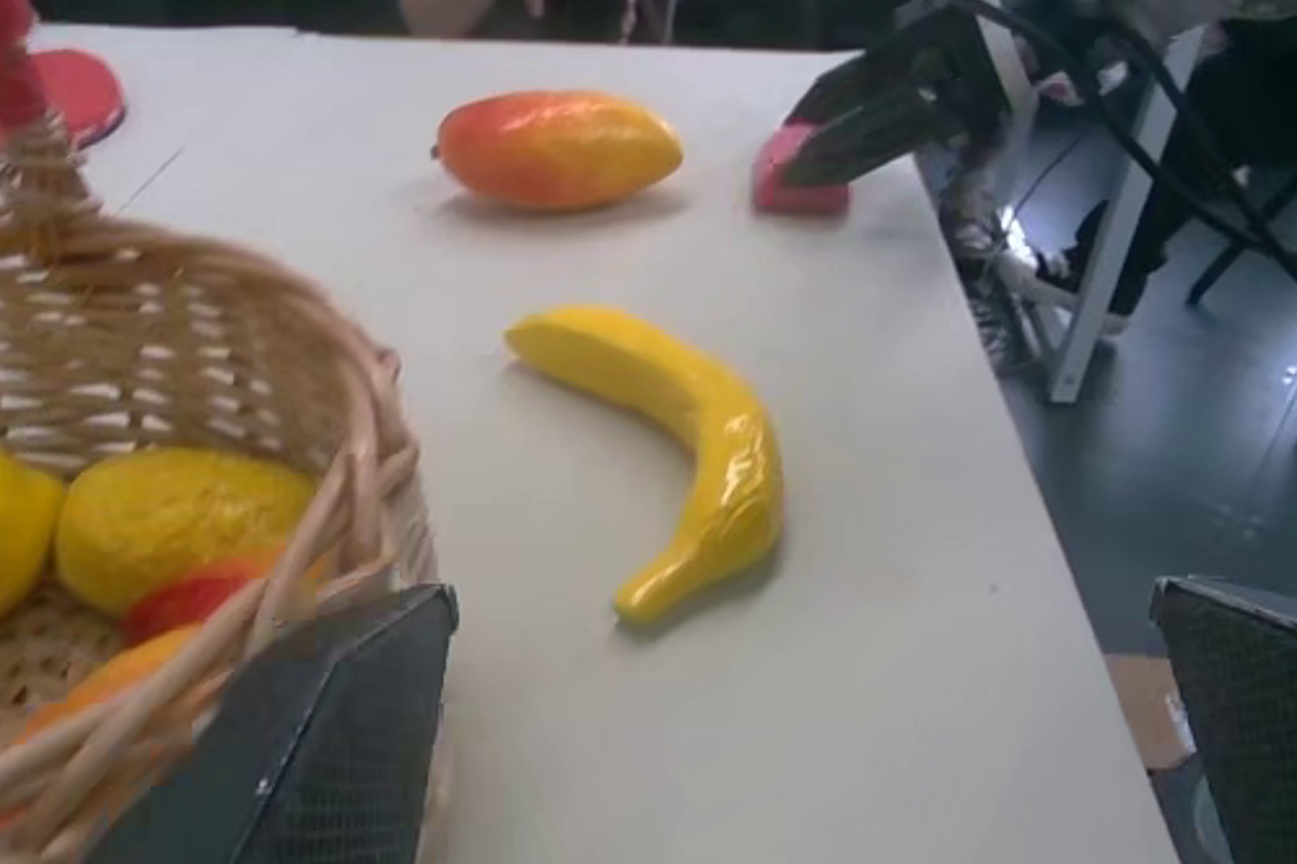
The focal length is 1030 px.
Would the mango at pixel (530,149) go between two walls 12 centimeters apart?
Yes.

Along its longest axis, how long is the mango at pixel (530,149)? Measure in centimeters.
Approximately 11.8 centimeters.

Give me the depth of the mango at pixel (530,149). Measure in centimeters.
Approximately 48.1 centimeters.

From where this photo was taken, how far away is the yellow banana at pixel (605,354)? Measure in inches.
Approximately 14.7 inches.

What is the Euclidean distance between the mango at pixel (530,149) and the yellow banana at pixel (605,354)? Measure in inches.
Approximately 6.5 inches.

